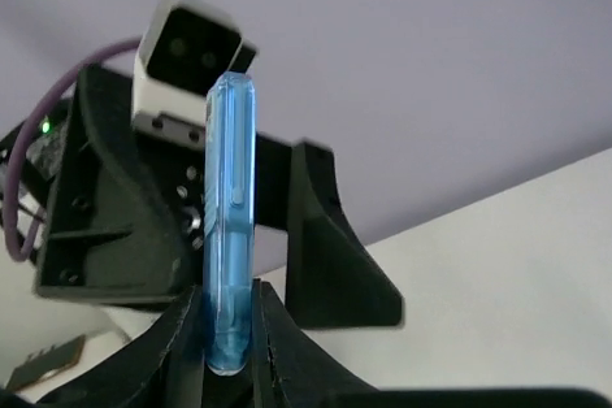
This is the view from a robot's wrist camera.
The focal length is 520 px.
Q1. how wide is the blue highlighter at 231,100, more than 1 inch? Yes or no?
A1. No.

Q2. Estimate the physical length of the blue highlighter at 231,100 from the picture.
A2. 3.3 inches.

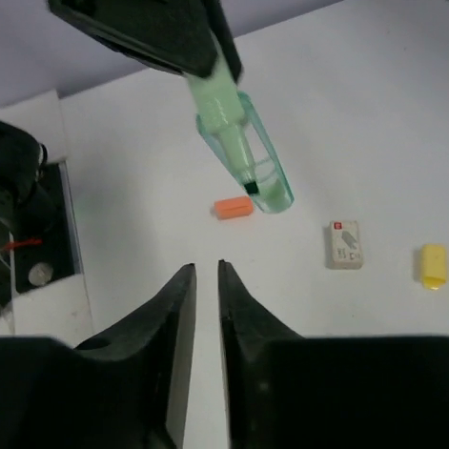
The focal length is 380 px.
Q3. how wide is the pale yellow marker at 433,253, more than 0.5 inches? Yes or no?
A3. Yes.

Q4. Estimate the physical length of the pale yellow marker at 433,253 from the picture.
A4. 1.8 inches.

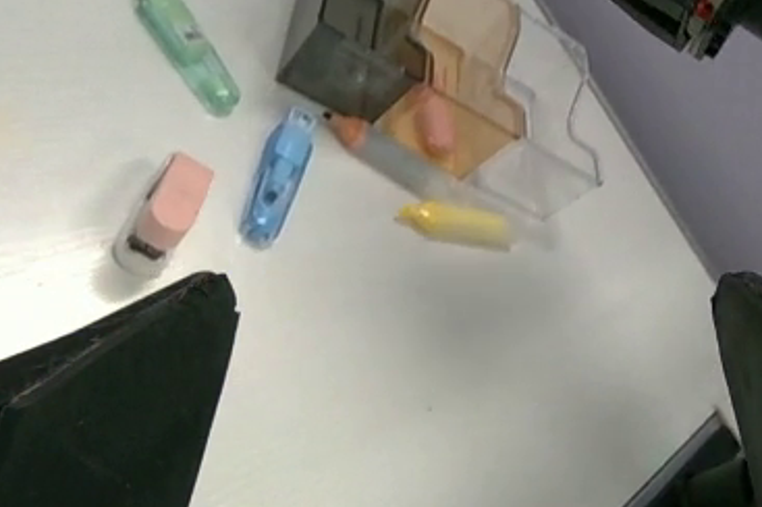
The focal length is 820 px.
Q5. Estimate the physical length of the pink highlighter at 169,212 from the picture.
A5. 2.5 inches.

